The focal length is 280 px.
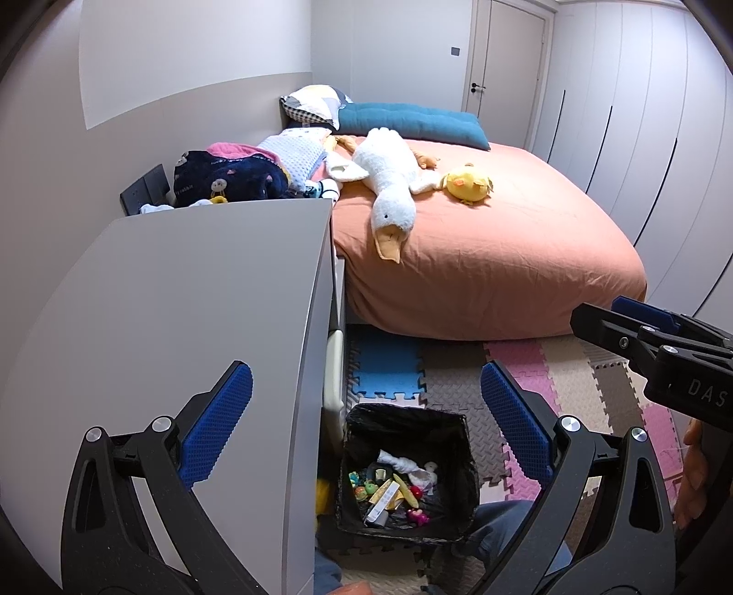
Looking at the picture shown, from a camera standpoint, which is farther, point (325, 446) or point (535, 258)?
point (535, 258)

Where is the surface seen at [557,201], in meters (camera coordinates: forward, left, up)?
(1.174, -0.981, 0.474)

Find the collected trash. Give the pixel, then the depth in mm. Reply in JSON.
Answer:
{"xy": [396, 490], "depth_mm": 680}

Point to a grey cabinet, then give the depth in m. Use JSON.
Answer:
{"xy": [183, 321], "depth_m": 0.240}

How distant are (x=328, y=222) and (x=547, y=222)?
1046mm

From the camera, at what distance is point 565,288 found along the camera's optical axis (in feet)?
2.934

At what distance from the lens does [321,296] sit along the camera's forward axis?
0.350 metres

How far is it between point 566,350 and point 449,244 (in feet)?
2.748

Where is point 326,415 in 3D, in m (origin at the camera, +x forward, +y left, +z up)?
(0.524, 0.084, -0.247)

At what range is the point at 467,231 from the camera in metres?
0.896

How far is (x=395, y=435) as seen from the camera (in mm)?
763

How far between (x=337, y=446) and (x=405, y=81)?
2990 mm

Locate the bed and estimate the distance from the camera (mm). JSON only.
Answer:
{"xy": [504, 256], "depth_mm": 859}

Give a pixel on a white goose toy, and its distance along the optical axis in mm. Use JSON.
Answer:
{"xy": [390, 183], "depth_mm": 919}

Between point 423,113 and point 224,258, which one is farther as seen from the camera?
point 423,113

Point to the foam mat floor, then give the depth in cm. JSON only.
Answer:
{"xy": [463, 389], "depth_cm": 97.2}

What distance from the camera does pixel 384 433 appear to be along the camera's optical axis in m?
0.746

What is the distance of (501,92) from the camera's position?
225.6 cm

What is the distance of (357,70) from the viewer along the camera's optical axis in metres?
2.126

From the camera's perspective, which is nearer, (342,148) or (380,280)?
(380,280)

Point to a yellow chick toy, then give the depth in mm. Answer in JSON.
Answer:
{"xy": [467, 183], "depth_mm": 1017}

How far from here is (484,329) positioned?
3.412 ft

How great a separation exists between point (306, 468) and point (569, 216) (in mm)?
1421
